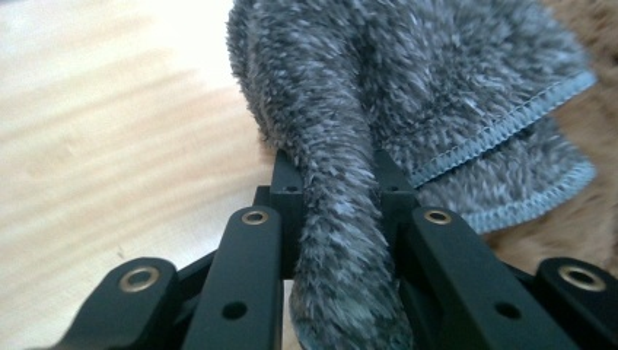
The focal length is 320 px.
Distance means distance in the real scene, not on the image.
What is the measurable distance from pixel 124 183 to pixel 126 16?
179 mm

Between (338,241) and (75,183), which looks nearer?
(338,241)

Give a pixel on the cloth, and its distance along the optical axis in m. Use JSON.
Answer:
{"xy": [407, 94], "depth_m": 0.114}

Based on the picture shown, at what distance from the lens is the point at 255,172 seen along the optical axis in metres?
0.220

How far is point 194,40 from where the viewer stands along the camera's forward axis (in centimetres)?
28.1

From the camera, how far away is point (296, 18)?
0.100 meters

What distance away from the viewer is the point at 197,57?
27.0cm

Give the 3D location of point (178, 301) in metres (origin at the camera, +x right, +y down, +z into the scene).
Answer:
(-0.026, 0.025, 0.062)

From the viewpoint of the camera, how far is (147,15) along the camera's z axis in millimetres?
295

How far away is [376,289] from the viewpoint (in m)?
0.075

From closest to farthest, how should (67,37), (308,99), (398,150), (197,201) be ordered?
1. (308,99)
2. (398,150)
3. (197,201)
4. (67,37)

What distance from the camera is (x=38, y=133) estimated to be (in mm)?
230

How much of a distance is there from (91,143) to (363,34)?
8.45 inches

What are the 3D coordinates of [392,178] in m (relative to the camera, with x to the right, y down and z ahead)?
(0.024, 0.001, 0.090)

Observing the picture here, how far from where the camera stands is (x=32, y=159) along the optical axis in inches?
8.65

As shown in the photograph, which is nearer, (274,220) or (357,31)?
(274,220)

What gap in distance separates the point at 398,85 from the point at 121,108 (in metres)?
0.220

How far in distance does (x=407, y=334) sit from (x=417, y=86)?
8.1 centimetres
